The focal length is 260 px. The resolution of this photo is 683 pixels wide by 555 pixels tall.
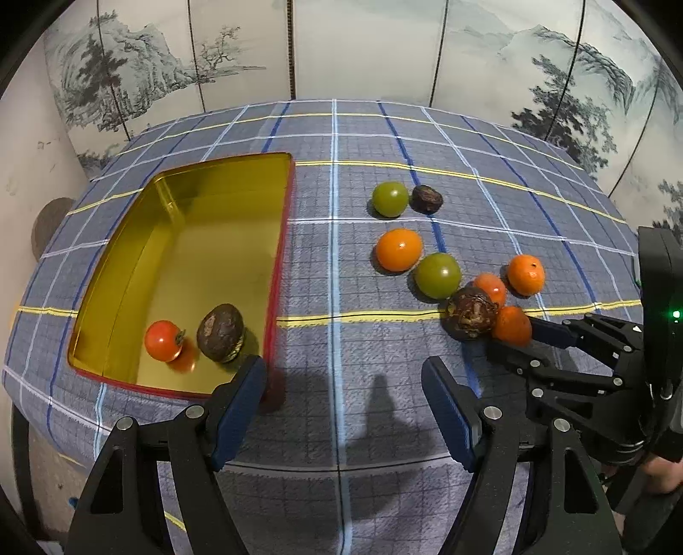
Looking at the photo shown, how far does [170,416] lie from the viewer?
144 millimetres

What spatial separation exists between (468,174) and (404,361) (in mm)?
298

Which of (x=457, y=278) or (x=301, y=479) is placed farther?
(x=457, y=278)

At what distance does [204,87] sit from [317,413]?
1.255 m

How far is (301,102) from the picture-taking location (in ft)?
1.585

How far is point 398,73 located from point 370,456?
39.54 inches

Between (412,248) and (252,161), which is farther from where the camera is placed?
(252,161)

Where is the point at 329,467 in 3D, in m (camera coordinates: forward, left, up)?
(0.136, 0.008, -0.111)

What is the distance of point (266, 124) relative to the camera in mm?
403

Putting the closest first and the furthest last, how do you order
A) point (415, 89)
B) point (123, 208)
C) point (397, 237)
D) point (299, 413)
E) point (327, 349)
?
point (299, 413) < point (327, 349) < point (397, 237) < point (123, 208) < point (415, 89)

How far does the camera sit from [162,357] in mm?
152

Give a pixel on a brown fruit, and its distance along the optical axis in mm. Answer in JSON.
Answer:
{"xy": [221, 332], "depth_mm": 154}

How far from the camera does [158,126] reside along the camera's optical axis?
1.569ft

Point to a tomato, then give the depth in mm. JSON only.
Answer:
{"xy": [164, 340], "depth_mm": 152}

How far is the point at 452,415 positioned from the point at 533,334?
0.153 m

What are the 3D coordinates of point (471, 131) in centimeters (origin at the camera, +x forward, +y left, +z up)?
(44.0, -27.8, 33.8)

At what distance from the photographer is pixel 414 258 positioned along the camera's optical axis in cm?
20.3

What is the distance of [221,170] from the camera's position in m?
0.248

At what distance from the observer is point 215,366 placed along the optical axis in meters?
0.169
